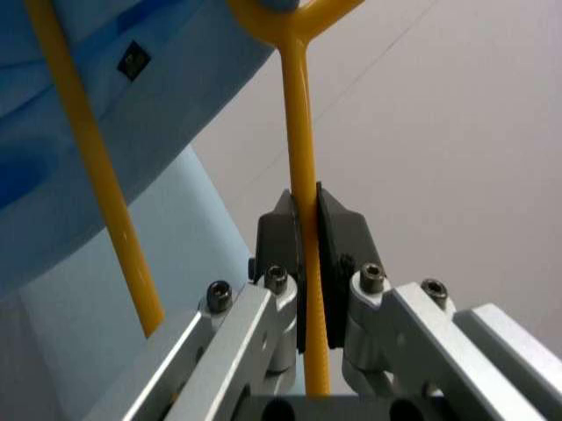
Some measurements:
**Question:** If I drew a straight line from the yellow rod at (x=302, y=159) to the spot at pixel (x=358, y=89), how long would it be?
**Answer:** about 23.7 inches

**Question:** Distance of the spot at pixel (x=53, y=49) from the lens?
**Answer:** about 5.2 inches

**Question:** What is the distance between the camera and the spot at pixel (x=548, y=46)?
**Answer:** about 25.3 inches

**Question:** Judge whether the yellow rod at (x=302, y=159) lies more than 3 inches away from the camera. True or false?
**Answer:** true

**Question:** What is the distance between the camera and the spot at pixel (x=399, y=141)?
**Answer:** about 25.3 inches

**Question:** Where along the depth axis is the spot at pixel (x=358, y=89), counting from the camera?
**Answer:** about 26.2 inches

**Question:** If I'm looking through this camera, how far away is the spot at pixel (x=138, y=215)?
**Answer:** about 22.6 inches

